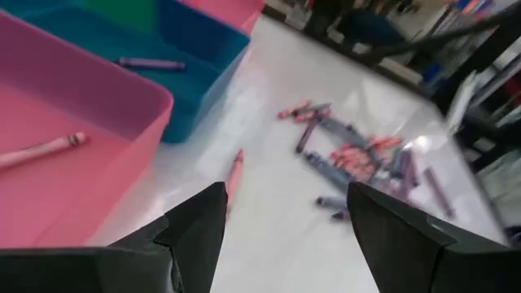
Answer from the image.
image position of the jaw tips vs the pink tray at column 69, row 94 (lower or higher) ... lower
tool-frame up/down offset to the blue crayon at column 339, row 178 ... down by 8.9 centimetres
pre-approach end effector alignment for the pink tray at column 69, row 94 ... left by 18.1 centimetres, then up by 2.3 centimetres
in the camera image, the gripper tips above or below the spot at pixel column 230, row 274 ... above
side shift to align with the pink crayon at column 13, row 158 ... left by 18.9 centimetres
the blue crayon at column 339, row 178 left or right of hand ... right
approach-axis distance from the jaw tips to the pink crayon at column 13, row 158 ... 7.6 centimetres
